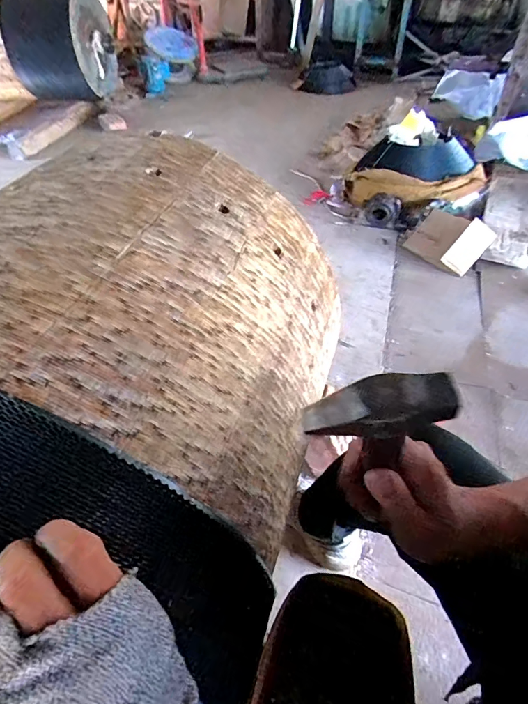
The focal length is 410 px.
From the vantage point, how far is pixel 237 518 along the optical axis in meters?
0.372

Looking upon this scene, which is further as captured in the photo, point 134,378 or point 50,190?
point 50,190

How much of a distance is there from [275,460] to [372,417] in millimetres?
248

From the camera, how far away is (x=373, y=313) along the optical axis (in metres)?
1.377

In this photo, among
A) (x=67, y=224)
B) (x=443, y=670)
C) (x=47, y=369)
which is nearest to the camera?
(x=47, y=369)

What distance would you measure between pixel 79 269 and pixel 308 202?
1.729 metres

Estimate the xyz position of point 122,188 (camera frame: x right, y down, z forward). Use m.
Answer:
(-0.162, -0.187, 0.471)

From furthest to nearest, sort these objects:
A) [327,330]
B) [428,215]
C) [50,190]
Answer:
[428,215] → [327,330] → [50,190]

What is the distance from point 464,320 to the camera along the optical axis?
1.328 meters

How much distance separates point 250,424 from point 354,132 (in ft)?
7.803

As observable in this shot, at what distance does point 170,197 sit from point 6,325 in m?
0.245

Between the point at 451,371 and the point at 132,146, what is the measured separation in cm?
105.7

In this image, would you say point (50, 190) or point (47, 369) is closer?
point (47, 369)

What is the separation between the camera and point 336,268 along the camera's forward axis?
152.0cm

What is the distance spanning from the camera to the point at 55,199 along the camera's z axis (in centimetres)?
44.7

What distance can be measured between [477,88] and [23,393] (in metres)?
2.809

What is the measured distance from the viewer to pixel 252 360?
17.33 inches

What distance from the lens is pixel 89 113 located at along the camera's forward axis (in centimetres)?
239.9

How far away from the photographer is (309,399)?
549 millimetres

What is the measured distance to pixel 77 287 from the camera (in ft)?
1.202

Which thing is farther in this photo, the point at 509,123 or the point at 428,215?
the point at 509,123

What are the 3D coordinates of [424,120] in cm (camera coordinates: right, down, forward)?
(69.8, -100.4, 178.6)

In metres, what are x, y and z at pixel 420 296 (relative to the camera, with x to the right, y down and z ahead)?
(0.542, -0.192, 1.424)
